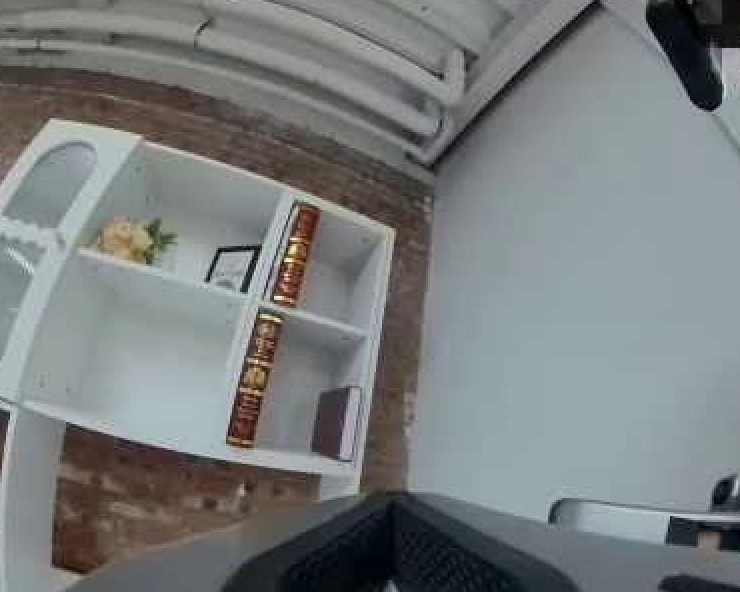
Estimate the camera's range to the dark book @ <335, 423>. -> 0.632 m, roughly.
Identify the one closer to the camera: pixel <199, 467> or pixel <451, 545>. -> Pixel <451, 545>, by the look of it.
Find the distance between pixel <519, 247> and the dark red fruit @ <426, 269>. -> This image doesn't seem to have a dark red fruit in it.
